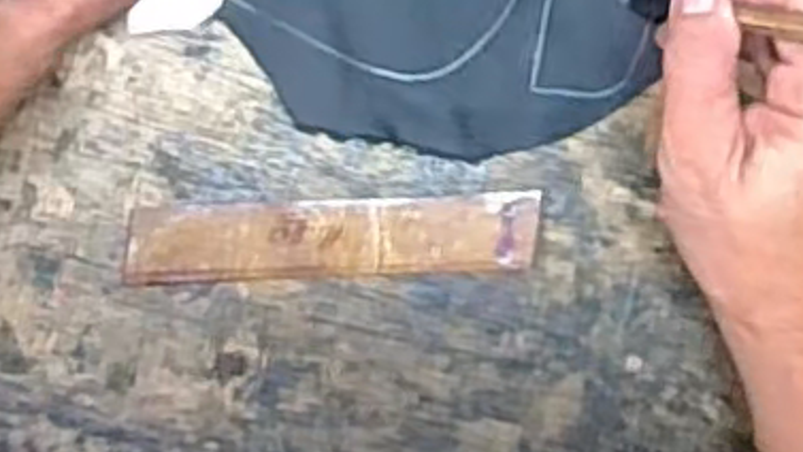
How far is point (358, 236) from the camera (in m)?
0.395
